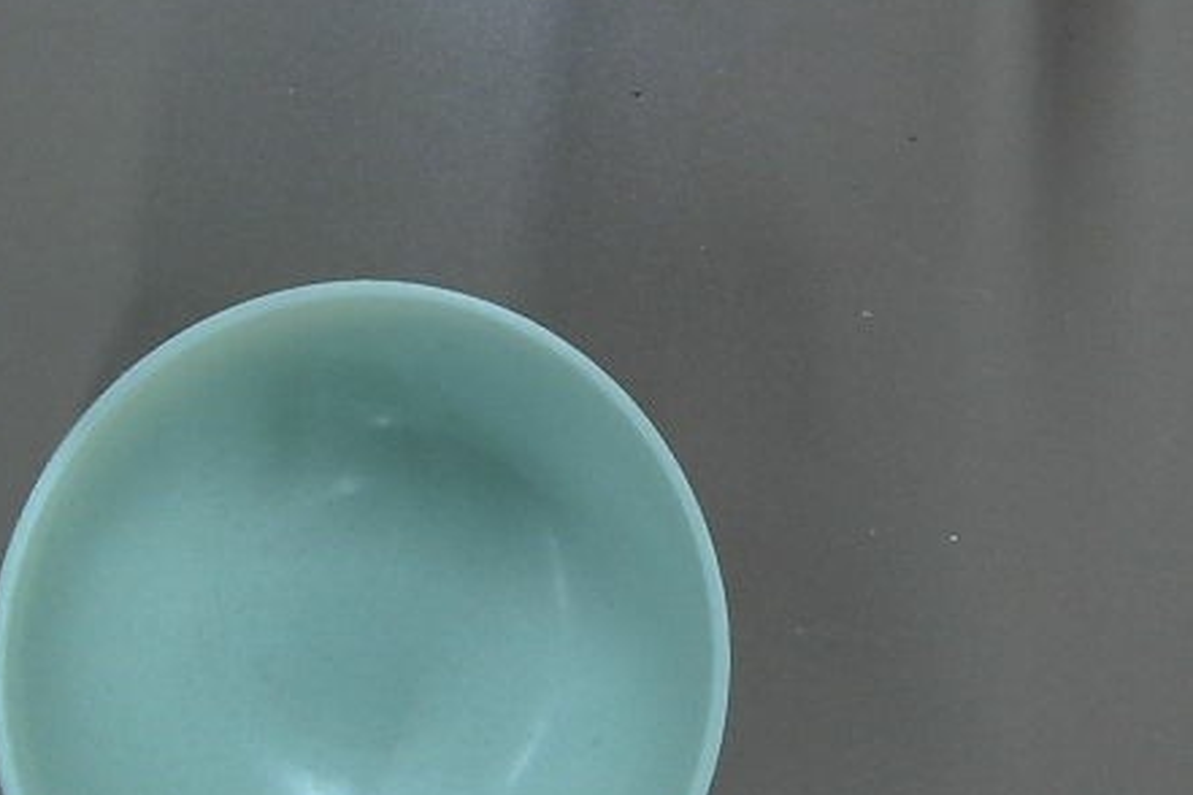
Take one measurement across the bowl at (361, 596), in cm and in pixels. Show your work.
Real size ≈ 13.2 cm
Opposite edges: (1, 577), (718, 577)
Size in pixels = 718 - 1 = 717 px
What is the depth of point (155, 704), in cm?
26.3
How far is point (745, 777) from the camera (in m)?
0.280
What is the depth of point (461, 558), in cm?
28.2
